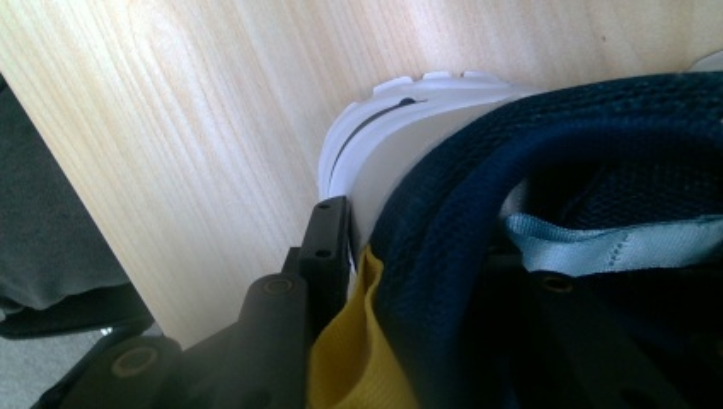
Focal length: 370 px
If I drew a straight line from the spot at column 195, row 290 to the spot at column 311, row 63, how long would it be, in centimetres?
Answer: About 12.2 centimetres, straight-line.
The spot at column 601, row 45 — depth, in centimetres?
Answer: Close to 12.6 centimetres.
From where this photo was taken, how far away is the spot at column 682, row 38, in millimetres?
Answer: 122 millimetres from the camera.
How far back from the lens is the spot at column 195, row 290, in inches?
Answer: Roughly 7.2 inches.
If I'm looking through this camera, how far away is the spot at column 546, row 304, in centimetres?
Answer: I'd estimate 6.5 centimetres.
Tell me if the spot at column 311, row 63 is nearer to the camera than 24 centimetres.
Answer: Yes
